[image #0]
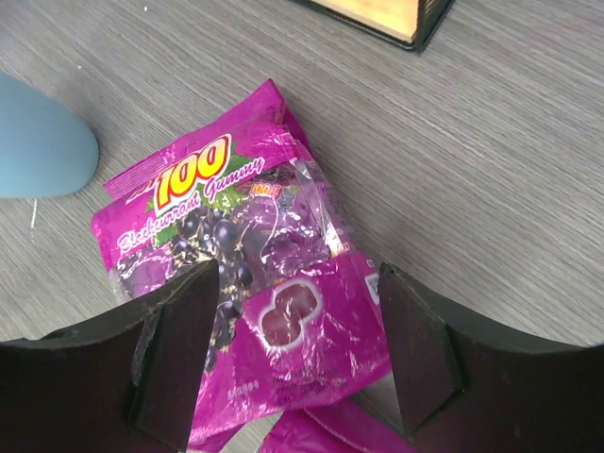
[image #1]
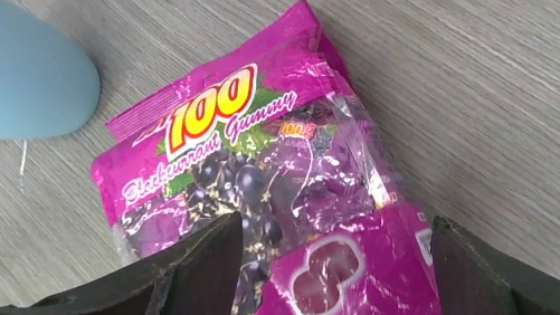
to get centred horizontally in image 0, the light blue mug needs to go right.
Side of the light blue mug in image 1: left.
